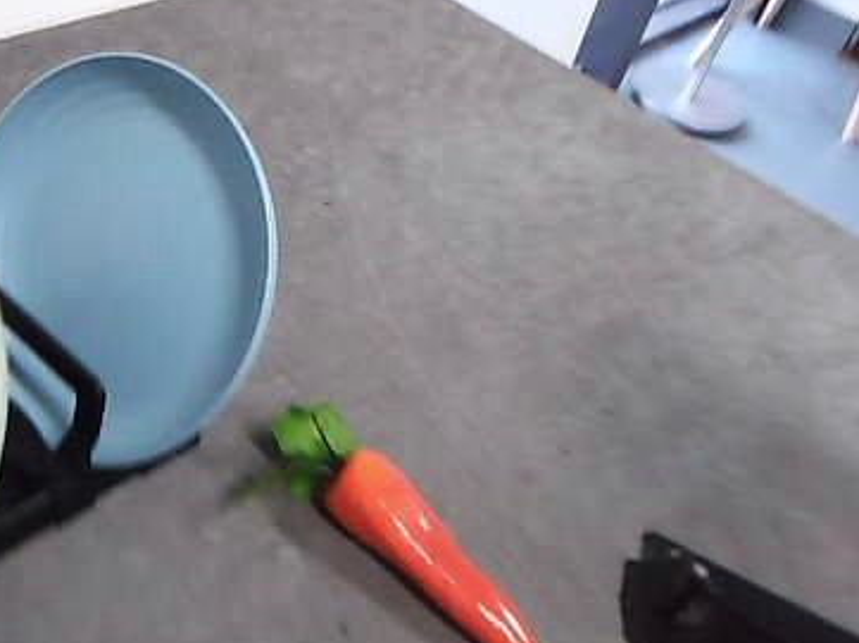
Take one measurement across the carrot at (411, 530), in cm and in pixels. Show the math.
Real size: about 15.3 cm
Opposite edges: (275, 430), (520, 611)
Size in pixels = sqrt((520 - 275)^2 + (611 - 430)^2) = 305 px
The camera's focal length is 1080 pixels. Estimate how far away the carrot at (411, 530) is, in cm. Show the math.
Distance = focal length * real size / size in pixels = 1080 * 15.3 / 305 = 54.2 cm
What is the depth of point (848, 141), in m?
2.850
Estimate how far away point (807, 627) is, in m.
0.105
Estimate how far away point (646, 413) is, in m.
0.681
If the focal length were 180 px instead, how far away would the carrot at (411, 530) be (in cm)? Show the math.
Distance = focal length * real size / size in pixels = 180 * 15.3 / 305 = 9.0 cm
